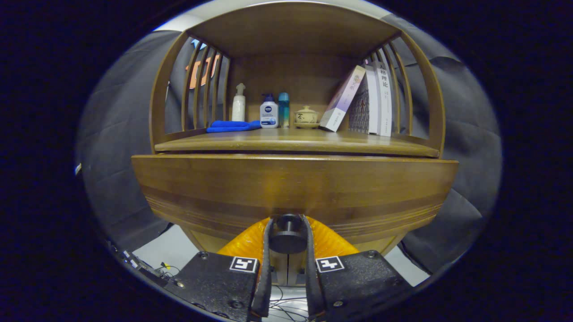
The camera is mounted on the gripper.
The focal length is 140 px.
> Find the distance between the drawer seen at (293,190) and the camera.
0.150 meters
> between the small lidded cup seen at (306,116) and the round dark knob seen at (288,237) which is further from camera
the small lidded cup
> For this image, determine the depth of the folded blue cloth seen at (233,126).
0.366 meters
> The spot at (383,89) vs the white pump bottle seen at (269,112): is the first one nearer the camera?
yes
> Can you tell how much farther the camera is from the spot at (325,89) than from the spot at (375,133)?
0.114 meters
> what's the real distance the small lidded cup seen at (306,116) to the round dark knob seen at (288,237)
0.386 meters
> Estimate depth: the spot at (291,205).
0.155 meters
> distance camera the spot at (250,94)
0.463 meters
